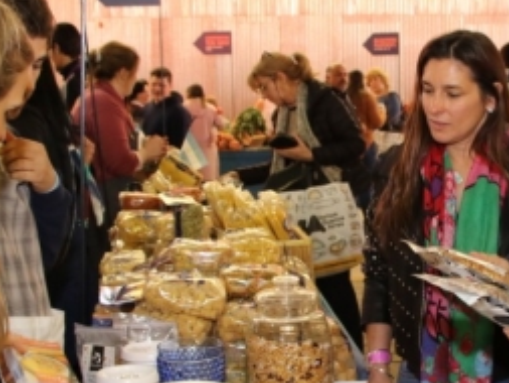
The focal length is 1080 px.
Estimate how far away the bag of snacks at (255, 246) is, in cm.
292.8
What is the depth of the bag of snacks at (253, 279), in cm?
246.4
